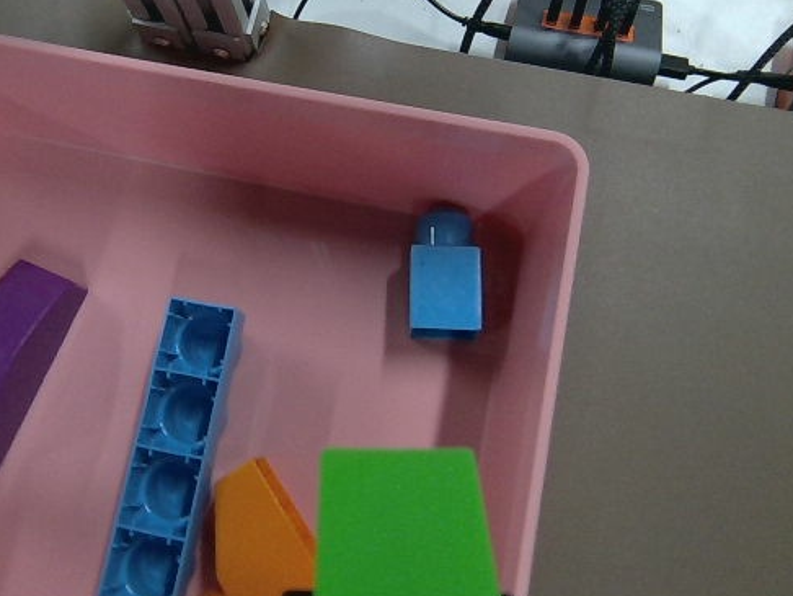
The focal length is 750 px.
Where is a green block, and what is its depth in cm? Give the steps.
Pixel: (405, 554)
Endpoints: (318, 534), (488, 534)
Size in pixels = 488 - 318 = 170 px
Physical size ≈ 3.1 cm
Depth = focal length × physical size / size in pixels = 750 × 3.1 / 170 = 13.7 cm
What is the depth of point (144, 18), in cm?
39.5
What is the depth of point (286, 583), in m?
0.308
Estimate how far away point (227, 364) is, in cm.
33.5
